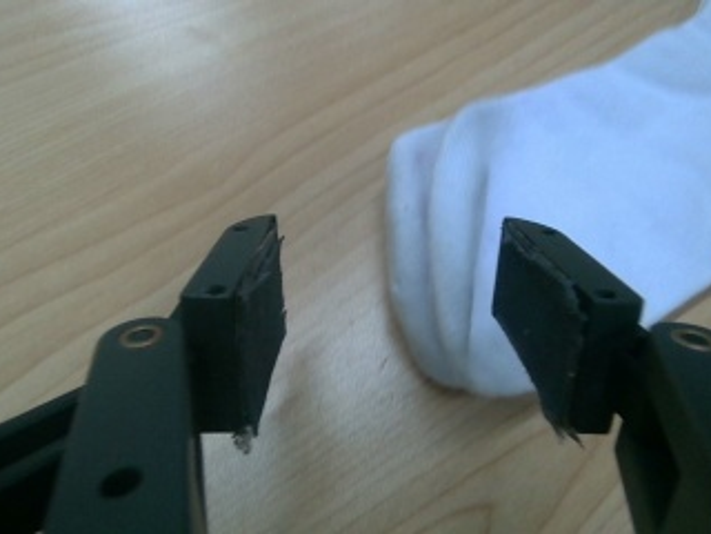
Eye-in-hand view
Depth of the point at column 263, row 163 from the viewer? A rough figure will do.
16 centimetres
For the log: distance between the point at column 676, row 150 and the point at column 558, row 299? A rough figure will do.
12 centimetres
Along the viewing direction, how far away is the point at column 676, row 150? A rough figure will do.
16 centimetres
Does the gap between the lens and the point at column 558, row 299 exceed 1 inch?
yes
